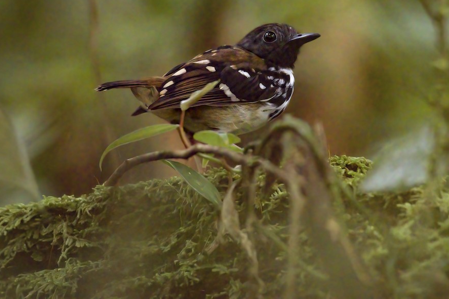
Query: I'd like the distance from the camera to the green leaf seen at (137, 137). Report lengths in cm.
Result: 33.8cm
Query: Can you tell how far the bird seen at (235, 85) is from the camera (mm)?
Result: 463mm
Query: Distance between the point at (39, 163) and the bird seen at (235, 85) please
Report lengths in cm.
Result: 18.6cm
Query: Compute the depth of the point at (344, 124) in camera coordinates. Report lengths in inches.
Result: 22.4in
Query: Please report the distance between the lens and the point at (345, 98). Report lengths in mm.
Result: 577mm
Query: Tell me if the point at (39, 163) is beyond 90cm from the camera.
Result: nope
